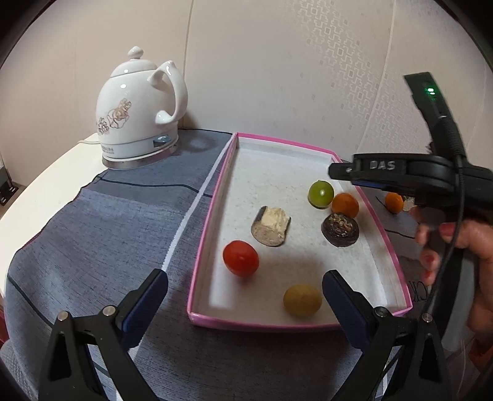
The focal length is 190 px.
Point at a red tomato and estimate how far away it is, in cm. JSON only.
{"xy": [240, 258], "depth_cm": 13.9}
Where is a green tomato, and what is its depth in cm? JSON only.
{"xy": [320, 192], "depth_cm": 21.2}
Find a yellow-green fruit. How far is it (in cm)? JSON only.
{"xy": [302, 299], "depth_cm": 12.2}
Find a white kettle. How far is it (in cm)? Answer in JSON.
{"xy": [136, 117], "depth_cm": 20.8}
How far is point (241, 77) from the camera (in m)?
0.295
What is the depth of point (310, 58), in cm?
24.6
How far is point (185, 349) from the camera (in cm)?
10.2
